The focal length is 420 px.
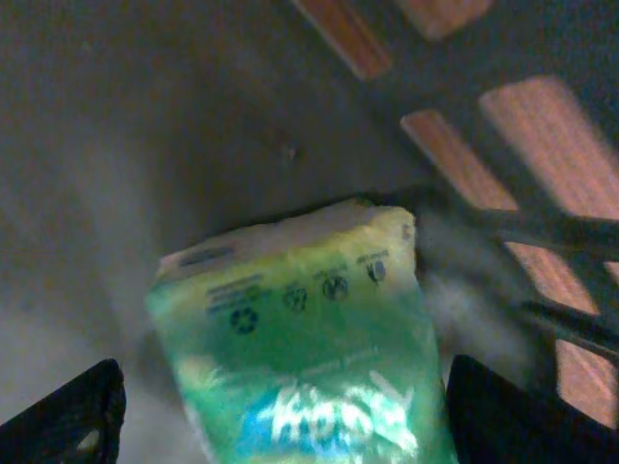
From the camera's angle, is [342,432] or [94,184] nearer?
[342,432]

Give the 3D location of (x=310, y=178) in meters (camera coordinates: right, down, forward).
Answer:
(0.000, -0.013, 0.105)

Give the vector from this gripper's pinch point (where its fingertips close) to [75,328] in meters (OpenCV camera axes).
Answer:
(-0.053, -0.010, 0.007)

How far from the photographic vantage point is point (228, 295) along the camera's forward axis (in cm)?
6.9

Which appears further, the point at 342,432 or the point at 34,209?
the point at 34,209

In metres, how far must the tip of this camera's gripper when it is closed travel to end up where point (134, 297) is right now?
0.043

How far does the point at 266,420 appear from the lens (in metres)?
0.070

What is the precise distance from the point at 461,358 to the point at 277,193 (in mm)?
57

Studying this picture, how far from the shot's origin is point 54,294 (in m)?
0.100

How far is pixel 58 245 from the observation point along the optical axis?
0.320 feet

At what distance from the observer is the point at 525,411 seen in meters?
0.072

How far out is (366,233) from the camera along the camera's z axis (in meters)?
0.073

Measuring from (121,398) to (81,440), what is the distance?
0.016 m

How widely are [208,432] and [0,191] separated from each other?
7.3 centimetres

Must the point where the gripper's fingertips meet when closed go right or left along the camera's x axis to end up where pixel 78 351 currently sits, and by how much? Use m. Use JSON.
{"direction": "left", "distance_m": 0.053}

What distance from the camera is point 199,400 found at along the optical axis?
70 millimetres

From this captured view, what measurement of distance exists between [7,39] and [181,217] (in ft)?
0.176

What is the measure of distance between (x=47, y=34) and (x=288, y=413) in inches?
3.69

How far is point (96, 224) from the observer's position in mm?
99

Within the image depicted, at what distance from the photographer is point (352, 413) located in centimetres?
7.1

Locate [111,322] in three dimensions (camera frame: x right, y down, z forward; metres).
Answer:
(-0.050, 0.023, 0.104)

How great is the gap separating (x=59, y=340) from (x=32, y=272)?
0.061 feet

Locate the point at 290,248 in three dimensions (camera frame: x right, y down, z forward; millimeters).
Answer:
(-3, 3, 71)

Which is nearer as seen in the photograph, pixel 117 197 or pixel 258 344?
pixel 258 344
